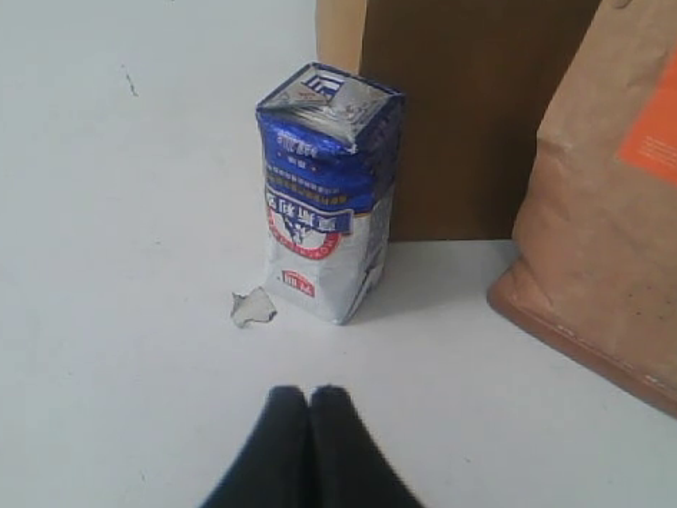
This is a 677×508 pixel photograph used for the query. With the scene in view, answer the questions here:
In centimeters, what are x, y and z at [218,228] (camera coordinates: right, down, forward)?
(-6.2, -1.3, 36.1)

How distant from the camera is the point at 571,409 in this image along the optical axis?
0.29 meters

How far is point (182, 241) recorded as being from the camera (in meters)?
0.35

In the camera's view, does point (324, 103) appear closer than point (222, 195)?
Yes

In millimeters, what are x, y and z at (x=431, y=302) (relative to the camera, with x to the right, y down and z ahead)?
(43, 23, 333)

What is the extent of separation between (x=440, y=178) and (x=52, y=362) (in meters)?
0.19

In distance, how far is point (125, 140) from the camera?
1.355 ft

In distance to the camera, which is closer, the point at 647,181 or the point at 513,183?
the point at 647,181

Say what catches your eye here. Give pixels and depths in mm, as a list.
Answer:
- brown orange-labelled pouch (659, 168): 254 mm
- blue-white carton (327, 189): 262 mm

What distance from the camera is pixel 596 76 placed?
0.851 feet

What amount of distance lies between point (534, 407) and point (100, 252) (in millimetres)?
212

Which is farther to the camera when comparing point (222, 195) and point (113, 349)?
point (222, 195)

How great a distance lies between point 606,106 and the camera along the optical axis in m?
0.26

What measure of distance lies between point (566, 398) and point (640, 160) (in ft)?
0.33

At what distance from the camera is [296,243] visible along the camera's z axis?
0.951 ft

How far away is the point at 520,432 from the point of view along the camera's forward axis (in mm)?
284

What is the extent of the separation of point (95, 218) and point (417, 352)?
179 millimetres

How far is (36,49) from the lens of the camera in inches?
19.10
